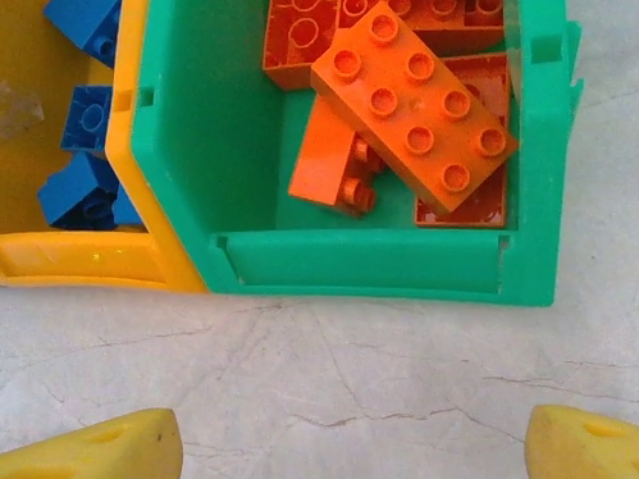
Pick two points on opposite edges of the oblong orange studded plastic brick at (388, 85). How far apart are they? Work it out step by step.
Real span ~ 6.5 cm
Endpoints: (337, 32), (482, 182)
Apparent span = sqrt((482 - 337)**2 + (182 - 32)**2) = 209 px
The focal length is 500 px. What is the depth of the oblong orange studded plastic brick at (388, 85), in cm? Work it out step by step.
Distance = focal length * real span / apparent span = 500 * 6.5 / 209 = 15.6 cm
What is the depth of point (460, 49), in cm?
19.1
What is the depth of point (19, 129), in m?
0.234
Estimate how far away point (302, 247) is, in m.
0.163
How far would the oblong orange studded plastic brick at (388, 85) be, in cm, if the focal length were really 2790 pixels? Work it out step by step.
Distance = focal length * real span / apparent span = 2790 * 6.5 / 209 = 86.8 cm
